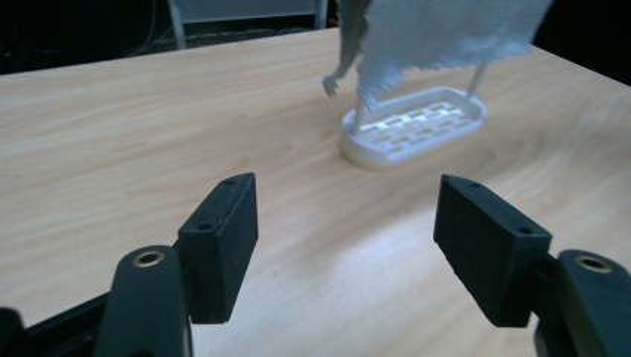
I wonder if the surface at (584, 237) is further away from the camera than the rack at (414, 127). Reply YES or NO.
NO
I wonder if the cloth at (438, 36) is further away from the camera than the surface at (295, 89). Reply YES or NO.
NO
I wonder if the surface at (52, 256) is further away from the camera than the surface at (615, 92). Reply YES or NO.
NO
